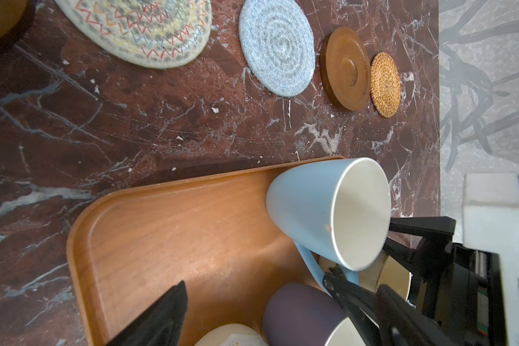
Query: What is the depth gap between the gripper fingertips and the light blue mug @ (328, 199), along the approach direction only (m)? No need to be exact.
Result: approximately 0.06 m
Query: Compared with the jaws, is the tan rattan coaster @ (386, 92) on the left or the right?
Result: right
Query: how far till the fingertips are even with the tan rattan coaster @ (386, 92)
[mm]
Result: approximately 337 mm
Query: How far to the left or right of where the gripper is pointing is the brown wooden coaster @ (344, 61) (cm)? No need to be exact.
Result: 10 cm to the right
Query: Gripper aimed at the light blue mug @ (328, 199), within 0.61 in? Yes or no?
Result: no
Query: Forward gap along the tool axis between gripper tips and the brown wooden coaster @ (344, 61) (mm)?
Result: approximately 277 mm
